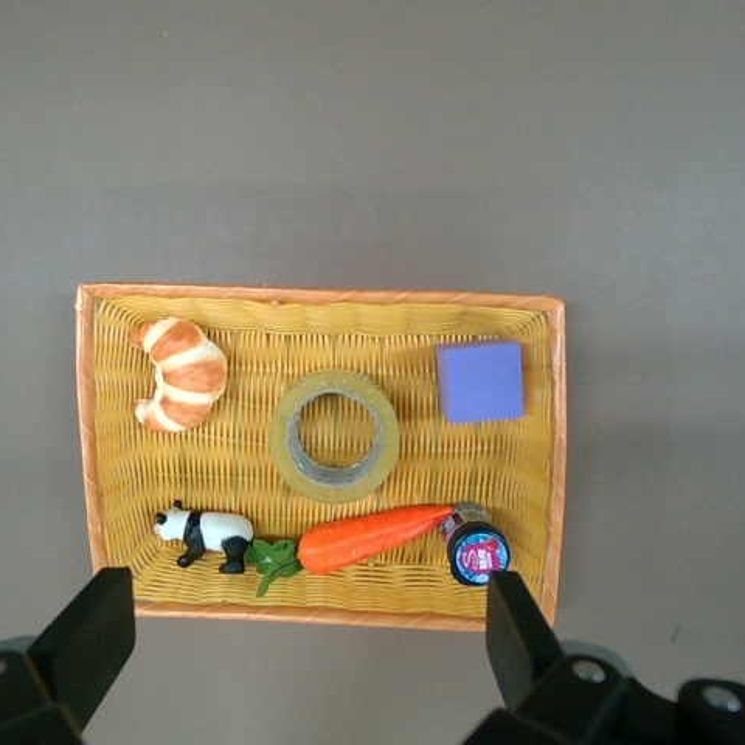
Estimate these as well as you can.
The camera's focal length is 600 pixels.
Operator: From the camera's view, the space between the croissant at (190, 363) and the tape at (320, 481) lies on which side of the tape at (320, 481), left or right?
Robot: left
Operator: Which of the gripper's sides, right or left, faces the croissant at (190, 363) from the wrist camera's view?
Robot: left
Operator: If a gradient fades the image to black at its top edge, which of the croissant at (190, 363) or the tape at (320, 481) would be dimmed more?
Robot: the croissant
